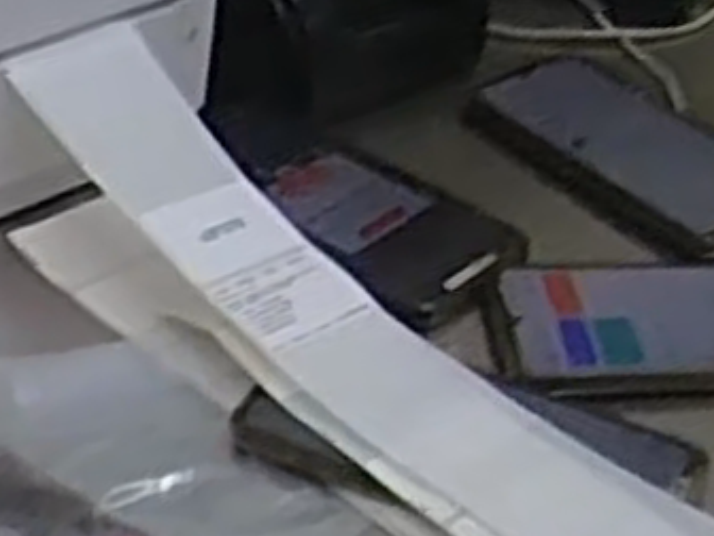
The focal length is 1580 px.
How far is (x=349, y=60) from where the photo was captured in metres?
0.801

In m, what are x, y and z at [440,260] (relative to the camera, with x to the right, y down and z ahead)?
(0.037, -0.003, 0.703)

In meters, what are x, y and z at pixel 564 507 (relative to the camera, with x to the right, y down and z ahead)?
(0.074, 0.086, 0.562)

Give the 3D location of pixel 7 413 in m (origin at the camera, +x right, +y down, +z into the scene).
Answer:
(-0.132, 0.056, 0.618)

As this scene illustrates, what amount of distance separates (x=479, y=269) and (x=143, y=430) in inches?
6.45

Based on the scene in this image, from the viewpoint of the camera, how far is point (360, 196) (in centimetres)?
73.2

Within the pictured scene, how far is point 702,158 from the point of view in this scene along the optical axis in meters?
0.766

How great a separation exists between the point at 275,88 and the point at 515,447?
27.3cm

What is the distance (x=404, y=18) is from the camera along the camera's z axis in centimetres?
80.2

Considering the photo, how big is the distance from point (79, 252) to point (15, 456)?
0.120 m

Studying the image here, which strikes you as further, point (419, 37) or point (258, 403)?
point (419, 37)

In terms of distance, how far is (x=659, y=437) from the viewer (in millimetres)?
613

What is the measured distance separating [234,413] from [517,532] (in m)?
0.123

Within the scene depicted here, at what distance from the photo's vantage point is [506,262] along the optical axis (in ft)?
2.295

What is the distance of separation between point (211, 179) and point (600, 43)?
324 mm

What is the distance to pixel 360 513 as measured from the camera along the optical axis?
582mm

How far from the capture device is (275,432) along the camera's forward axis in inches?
23.79

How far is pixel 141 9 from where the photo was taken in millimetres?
717

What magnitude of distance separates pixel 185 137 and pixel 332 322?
0.365ft
